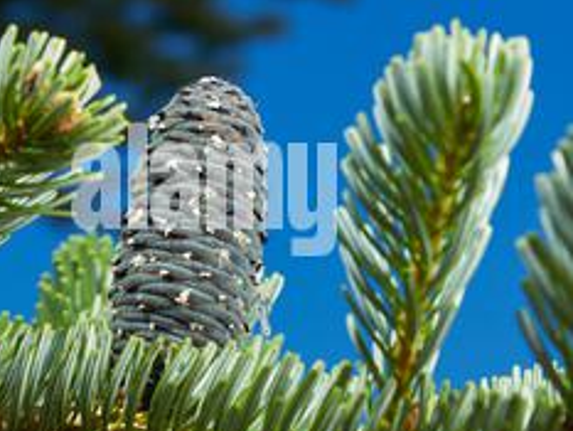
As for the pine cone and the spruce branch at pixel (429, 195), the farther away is the pine cone.
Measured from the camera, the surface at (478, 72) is 56.7 centimeters away.
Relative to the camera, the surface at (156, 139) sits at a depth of 73.7 centimeters.
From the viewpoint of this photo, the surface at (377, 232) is 60.5 centimeters away.
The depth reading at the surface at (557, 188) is 54.8 centimeters.
